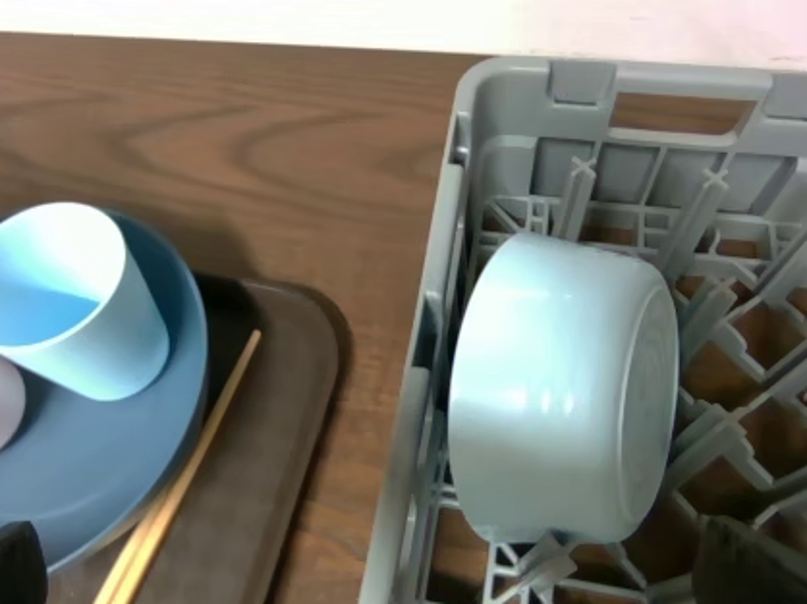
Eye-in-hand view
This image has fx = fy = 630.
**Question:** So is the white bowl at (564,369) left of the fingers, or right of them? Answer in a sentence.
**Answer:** Relative to the end effector, the white bowl falls on the right.

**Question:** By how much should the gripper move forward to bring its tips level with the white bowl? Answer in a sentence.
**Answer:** The forward distance from the fingertips along the tool axis to the white bowl is 3.6 inches.

